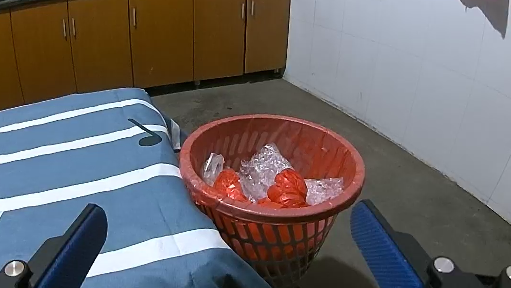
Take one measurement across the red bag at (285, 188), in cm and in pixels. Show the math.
Real size ≈ 5.6 cm
Opposite edges: (269, 188), (306, 188)
Apparent size = 306 - 269 = 37 px
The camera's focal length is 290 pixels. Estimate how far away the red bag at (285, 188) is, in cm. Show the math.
Distance = focal length × real size / apparent size = 290 × 5.6 / 37 = 43.9 cm
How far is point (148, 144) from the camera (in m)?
0.45
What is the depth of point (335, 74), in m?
1.78
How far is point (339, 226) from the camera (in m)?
0.91
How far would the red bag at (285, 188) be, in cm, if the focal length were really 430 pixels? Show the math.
Distance = focal length × real size / apparent size = 430 × 5.6 / 37 = 65.1 cm
